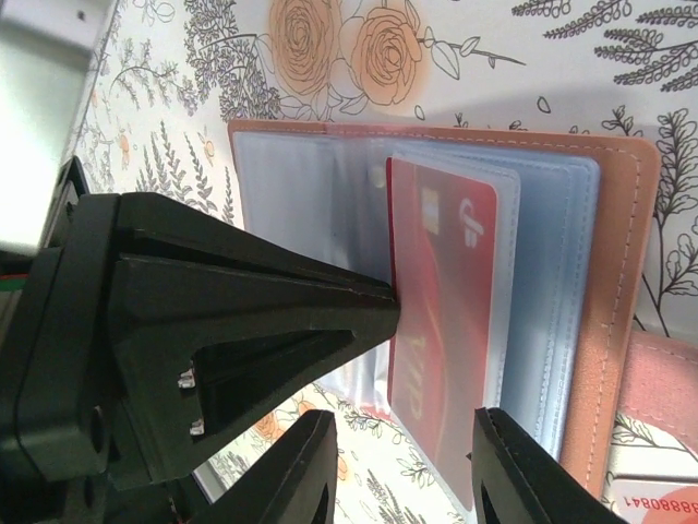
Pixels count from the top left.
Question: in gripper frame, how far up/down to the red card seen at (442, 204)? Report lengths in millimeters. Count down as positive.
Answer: -36

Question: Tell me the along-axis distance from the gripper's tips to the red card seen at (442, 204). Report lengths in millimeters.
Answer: 39

